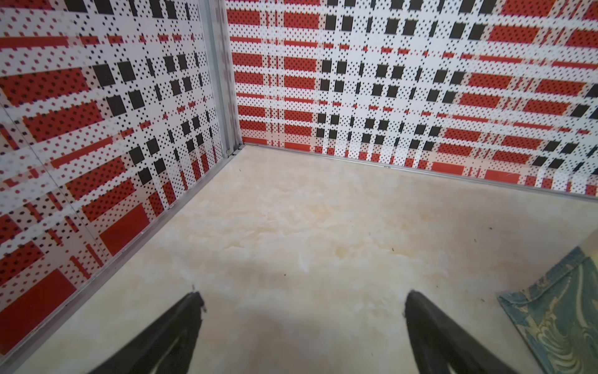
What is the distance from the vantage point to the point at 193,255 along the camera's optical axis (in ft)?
0.867

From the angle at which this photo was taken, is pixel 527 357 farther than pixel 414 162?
No

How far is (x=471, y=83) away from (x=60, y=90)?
0.612 meters

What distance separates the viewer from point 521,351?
19.3 centimetres

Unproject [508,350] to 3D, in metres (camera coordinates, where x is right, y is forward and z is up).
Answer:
(0.191, 0.193, -0.143)

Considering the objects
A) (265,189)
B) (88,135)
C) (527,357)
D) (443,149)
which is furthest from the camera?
(443,149)

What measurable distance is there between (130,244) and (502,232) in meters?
0.557

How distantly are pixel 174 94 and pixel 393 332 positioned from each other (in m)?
0.440

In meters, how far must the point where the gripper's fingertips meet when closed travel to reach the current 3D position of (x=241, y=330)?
0.143

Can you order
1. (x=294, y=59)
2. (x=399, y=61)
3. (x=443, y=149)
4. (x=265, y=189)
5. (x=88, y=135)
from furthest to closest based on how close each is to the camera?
(x=443, y=149) → (x=294, y=59) → (x=399, y=61) → (x=265, y=189) → (x=88, y=135)

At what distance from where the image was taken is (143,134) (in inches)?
12.36

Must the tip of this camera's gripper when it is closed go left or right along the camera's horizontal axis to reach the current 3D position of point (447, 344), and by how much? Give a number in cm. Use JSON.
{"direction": "right", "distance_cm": 4.6}

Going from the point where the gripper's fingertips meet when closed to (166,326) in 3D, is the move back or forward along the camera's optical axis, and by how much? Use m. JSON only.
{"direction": "back", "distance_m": 0.017}

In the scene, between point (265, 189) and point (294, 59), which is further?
point (294, 59)

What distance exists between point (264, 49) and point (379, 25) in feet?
0.741

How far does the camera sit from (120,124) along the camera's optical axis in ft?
0.919

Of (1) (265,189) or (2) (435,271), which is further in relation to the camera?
(1) (265,189)

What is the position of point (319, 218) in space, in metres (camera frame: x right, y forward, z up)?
(0.028, 0.325, -0.048)

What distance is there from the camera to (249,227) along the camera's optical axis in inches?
11.96

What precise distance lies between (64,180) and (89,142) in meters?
0.047

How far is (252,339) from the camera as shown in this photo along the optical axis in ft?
0.639

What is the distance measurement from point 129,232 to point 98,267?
5.2 centimetres

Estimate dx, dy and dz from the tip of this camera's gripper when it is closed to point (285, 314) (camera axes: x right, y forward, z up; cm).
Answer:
(-1.6, 11.7, -7.2)

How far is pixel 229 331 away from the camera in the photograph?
19.9 centimetres

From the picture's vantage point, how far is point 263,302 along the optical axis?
221mm

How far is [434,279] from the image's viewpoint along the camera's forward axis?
249 millimetres

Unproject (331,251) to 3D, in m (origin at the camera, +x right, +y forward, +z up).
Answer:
(0.039, 0.275, -0.081)
